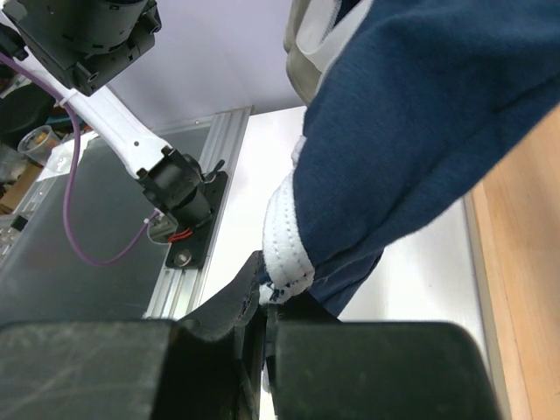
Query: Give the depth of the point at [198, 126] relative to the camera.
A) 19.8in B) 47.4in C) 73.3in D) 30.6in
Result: D)
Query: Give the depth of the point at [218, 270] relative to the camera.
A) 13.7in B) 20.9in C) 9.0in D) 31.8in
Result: B)
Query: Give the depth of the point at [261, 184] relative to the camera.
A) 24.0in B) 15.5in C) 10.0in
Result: A)
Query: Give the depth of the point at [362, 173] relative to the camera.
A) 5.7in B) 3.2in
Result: B)
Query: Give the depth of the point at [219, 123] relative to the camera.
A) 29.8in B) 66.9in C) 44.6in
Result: A)
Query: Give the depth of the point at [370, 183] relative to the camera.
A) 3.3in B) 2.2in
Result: A)
